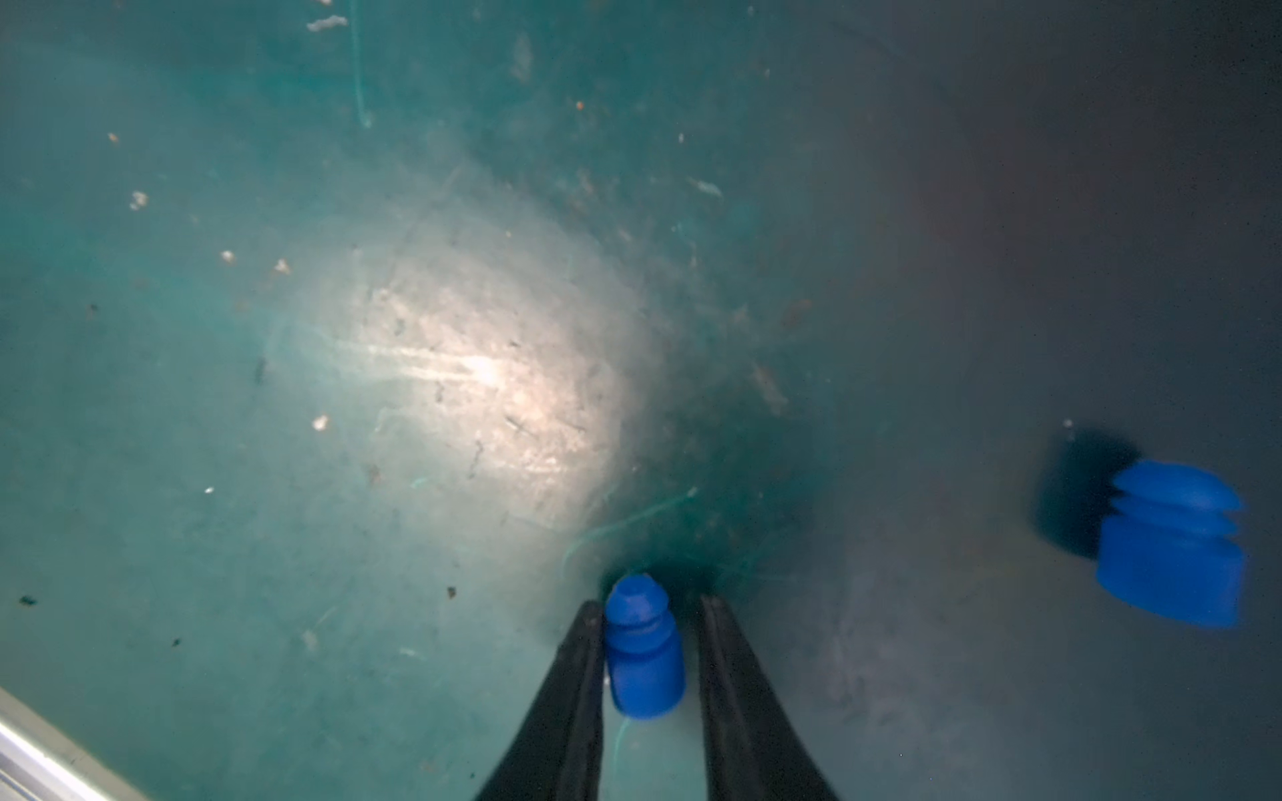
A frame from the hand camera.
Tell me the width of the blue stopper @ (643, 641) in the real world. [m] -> 0.014
